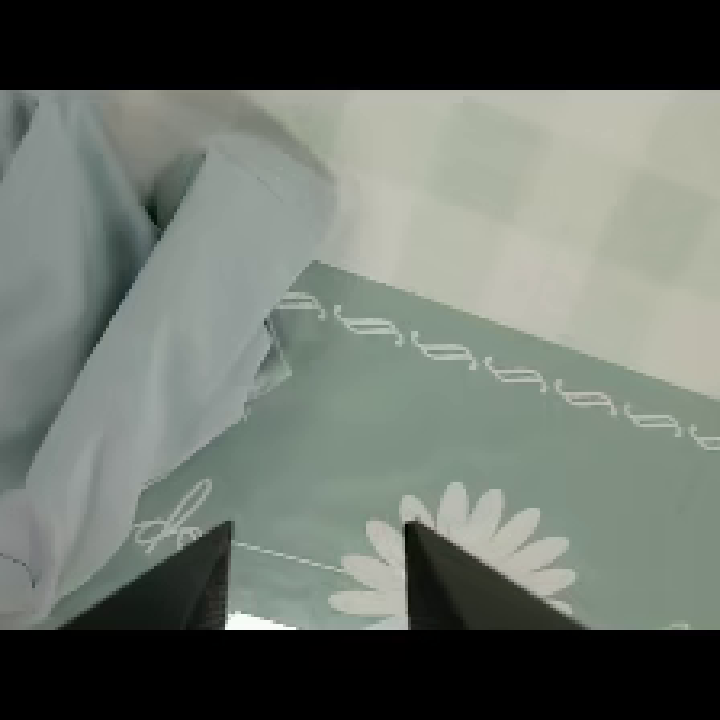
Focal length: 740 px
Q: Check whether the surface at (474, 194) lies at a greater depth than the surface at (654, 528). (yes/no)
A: No
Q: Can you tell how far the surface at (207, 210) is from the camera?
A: 30 centimeters
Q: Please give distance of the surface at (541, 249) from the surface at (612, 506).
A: 14 centimeters
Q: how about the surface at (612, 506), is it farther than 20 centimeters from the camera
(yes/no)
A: Yes
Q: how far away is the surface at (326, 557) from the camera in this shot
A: 36 centimeters
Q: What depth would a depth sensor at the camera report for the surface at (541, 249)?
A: 32 centimeters
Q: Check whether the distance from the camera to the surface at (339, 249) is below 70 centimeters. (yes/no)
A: Yes
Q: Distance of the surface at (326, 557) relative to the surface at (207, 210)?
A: 17 centimeters
